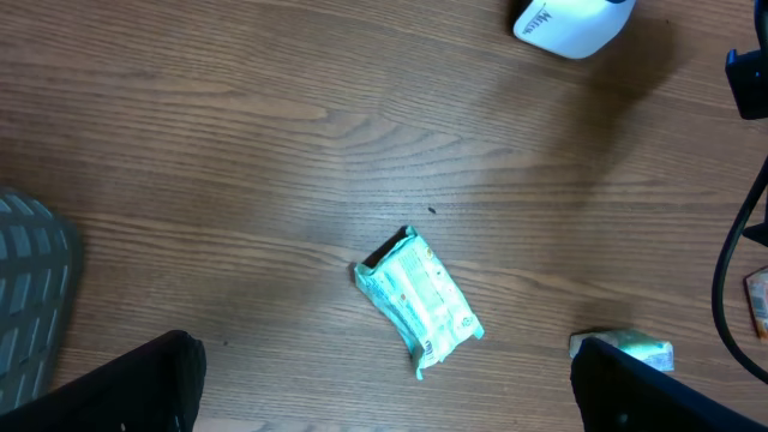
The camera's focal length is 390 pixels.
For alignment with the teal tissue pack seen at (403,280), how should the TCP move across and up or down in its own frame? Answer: 0.6 in right; 4.9 in down
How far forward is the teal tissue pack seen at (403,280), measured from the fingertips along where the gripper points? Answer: 8.2 in
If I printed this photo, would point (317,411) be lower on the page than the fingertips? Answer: yes
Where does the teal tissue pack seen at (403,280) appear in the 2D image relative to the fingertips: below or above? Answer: above
